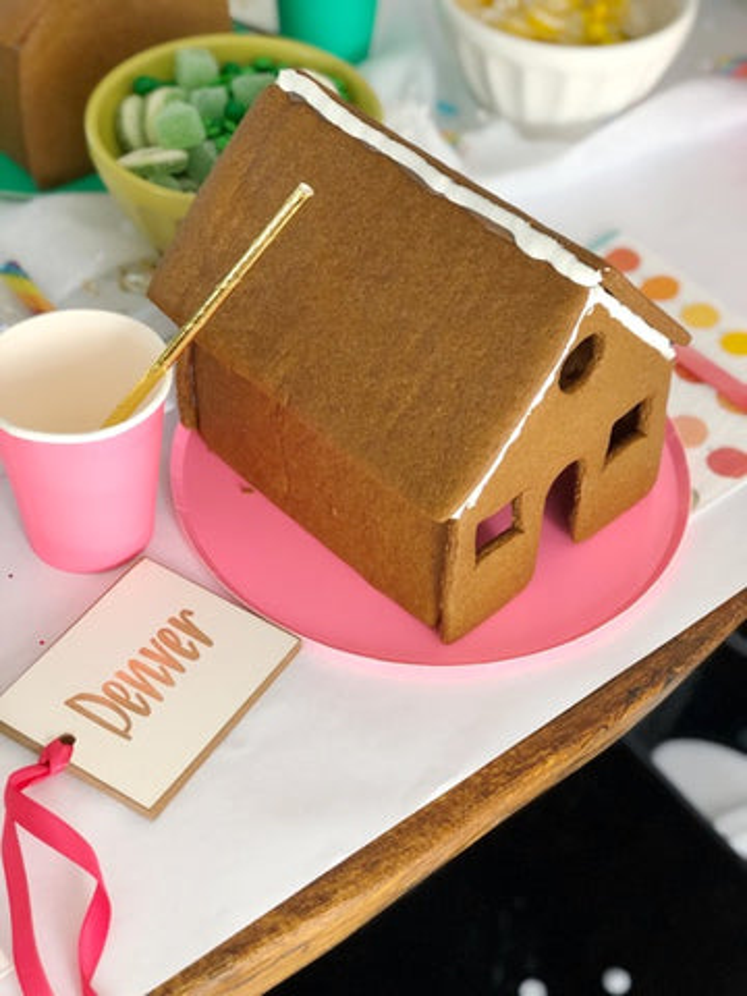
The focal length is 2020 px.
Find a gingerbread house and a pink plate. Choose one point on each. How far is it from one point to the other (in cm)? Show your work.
Gingerbread house: at (411, 357), depth ≈ 75.9 cm
Pink plate: at (374, 617), depth ≈ 81.7 cm
Difference across the image ≈ 10.2 cm
Depth difference = 81.7 − 75.9 = 5.8 cm
Total distance = √(difference across the image² + depth difference²) = √(10.2² + 5.8²) = 11.7 cm
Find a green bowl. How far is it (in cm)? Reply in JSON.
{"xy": [160, 63], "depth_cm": 104.0}
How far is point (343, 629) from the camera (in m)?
0.811
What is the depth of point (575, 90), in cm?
108.0
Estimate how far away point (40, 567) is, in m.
0.843
